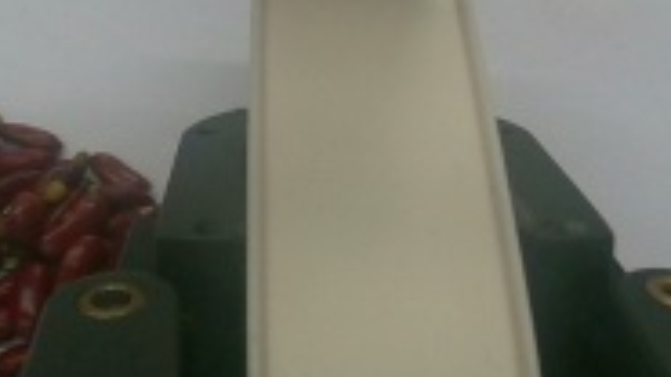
Q1. Would you say the point at (386, 143) sits under 6 inches away from the camera? True or false?
A1. True.

Q2. I want the one farther from the camera, the point at (172, 1) or the point at (302, 52).
A2. point at (172, 1)

Q3. how far away is the point at (567, 27) from the camera in this shot
(Unit: inches) Just the number.
A3. 8.5

Q4. Is the point at (201, 92) further away from the camera than the point at (67, 212)? True or false?
A4. True.

Q5. Where along the depth axis is the point at (99, 30), counting from the camera? (Unit: inches) Just the number.
A5. 8.3

